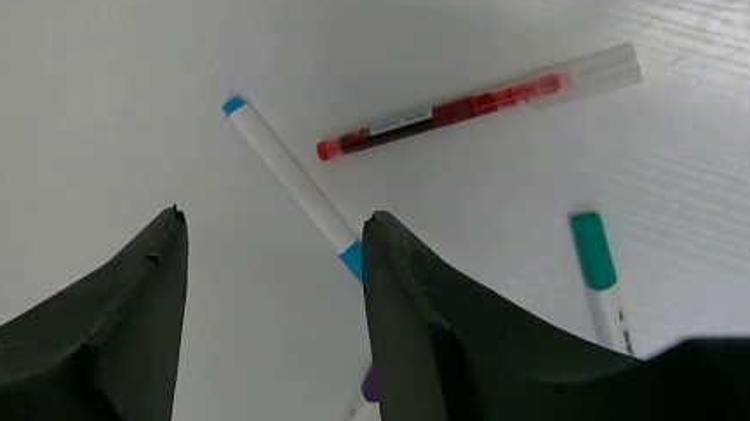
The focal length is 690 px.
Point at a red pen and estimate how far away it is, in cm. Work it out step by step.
Location: (613, 68)
Opposite edges: (317, 153), (638, 61)
Size in the image = √((638 - 317)² + (153 - 61)²) = 334 px
True size ≈ 14.2 cm
Distance = focal length × true size / size in the image = 690 × 14.2 / 334 = 29.3 cm
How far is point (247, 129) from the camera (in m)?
0.338
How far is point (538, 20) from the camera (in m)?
0.280
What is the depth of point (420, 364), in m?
0.088
